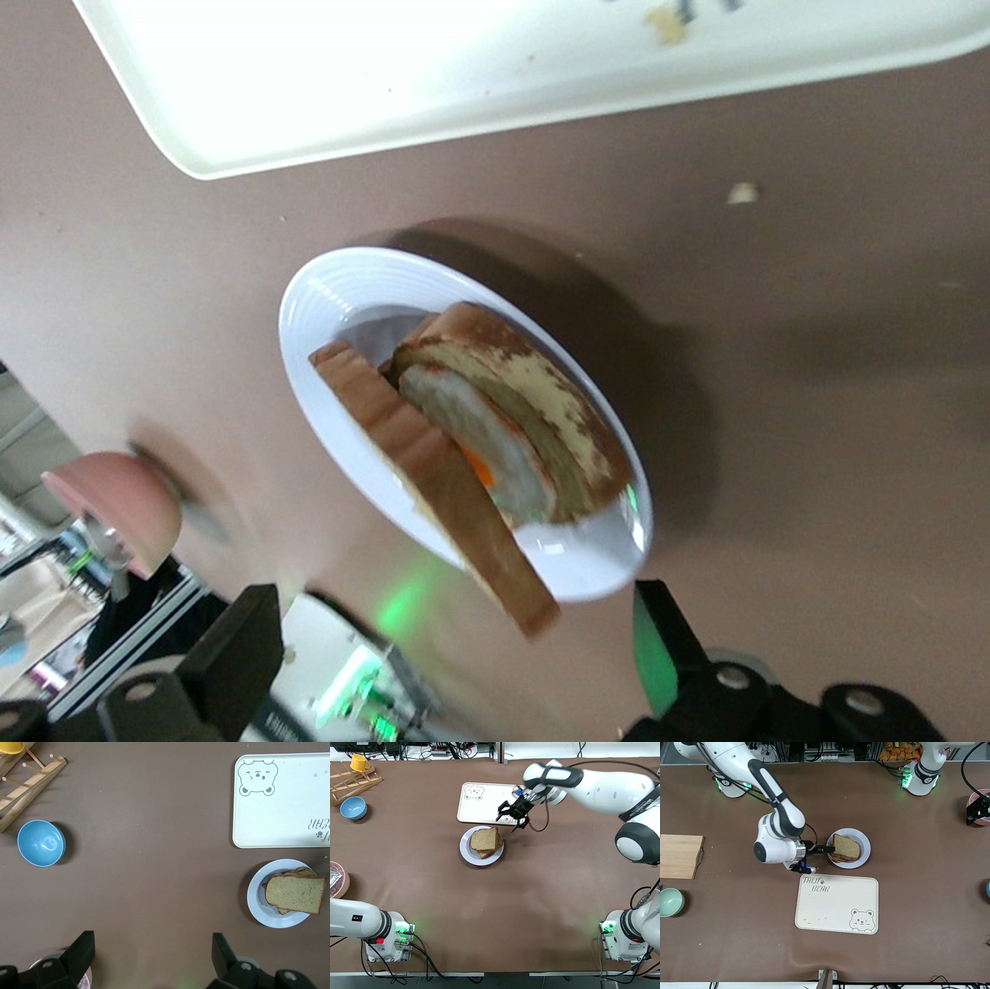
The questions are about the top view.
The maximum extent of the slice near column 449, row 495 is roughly 5.9 inches.
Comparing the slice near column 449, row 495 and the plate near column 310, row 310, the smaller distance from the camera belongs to the slice.
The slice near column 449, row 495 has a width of 0.9 inches.
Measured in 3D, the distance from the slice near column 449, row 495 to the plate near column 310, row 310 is 5.4 inches.
